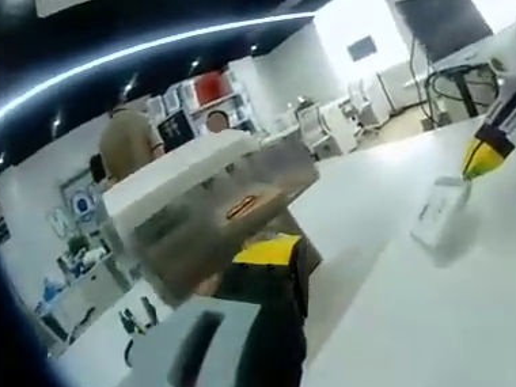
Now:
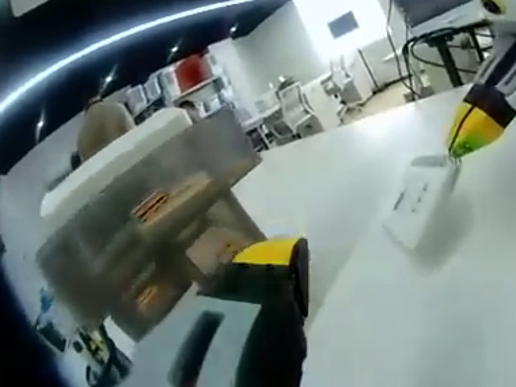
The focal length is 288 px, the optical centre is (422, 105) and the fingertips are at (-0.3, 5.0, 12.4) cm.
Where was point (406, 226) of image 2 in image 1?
[428, 235]
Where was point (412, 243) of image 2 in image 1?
[431, 250]
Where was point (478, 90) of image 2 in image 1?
[486, 129]
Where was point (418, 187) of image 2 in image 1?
[438, 202]
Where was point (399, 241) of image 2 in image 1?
[421, 247]
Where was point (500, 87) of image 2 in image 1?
[502, 128]
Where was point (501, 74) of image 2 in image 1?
[504, 117]
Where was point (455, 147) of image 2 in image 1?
[468, 171]
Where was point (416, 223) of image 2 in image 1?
[435, 233]
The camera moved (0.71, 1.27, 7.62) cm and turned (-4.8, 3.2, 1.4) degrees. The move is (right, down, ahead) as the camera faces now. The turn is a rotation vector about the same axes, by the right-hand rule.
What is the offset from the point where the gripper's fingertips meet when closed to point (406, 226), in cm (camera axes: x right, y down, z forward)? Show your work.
In image 1: (428, 235)
Lens distortion: too large to triangulate
Depth by eye ≈ 27.2 cm
Right of the camera ≈ -1.5 cm
Down from the camera ≈ 12.2 cm
From the fingertips = (right, down, depth) - fingertips = (-1.5, 12.2, 27.2) - (-0.3, 5.0, 12.4) = (-1.2, 7.2, 14.8) cm
If I closed now, would that point be between the fingertips? no
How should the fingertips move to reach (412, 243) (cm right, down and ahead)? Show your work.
In image 1: (431, 250)
Lens distortion: too large to triangulate
Depth by eye ≈ 25.0 cm
Right of the camera ≈ -0.9 cm
Down from the camera ≈ 13.1 cm
From the fingertips = (right, down, depth) - fingertips = (-0.9, 13.1, 25.0) - (-0.3, 5.0, 12.4) = (-0.6, 8.1, 12.6) cm
If I closed now, would that point be between the fingertips? no
